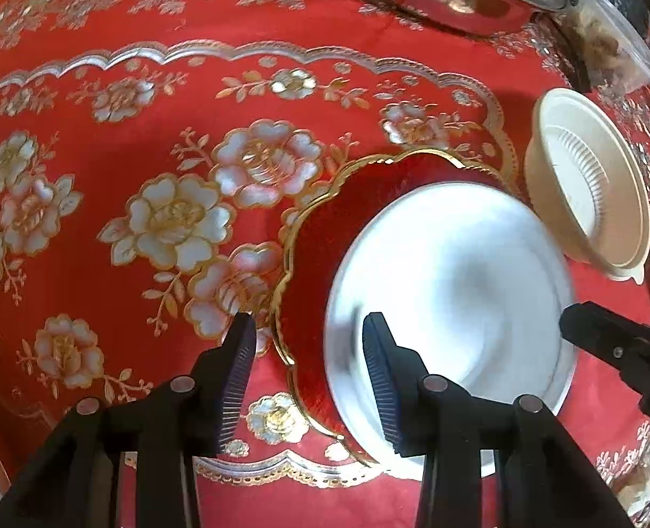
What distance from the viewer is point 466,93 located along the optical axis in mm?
214

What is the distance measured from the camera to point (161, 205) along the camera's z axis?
16.4 centimetres

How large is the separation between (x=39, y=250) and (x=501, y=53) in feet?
1.340

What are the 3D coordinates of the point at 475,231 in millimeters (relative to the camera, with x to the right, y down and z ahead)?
(72, -14, 145)

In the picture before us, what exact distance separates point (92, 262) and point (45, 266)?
1.48 inches

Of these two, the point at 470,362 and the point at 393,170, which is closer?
the point at 470,362

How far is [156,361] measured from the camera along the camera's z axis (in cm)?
14.9

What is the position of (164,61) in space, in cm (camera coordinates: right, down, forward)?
(-11.4, -14.3, 18.2)

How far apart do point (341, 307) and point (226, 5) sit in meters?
0.256

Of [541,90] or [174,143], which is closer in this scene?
[174,143]

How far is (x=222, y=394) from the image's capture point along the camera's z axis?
0.078 metres

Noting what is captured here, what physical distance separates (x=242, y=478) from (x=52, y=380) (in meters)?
0.123

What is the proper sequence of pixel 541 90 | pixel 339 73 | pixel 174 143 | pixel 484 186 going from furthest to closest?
pixel 541 90 > pixel 339 73 > pixel 174 143 > pixel 484 186

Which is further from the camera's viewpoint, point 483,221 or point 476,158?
point 476,158

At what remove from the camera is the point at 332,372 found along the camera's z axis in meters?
0.117

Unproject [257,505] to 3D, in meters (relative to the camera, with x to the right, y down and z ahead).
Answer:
(-0.034, 0.134, 0.142)

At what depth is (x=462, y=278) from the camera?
0.154 meters

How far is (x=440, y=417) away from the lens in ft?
0.225

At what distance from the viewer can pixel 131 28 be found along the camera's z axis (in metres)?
0.184

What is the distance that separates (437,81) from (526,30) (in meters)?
0.207

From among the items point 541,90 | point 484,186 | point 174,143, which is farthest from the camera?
point 541,90

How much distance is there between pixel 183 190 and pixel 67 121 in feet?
0.385

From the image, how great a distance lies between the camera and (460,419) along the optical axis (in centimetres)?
6.7
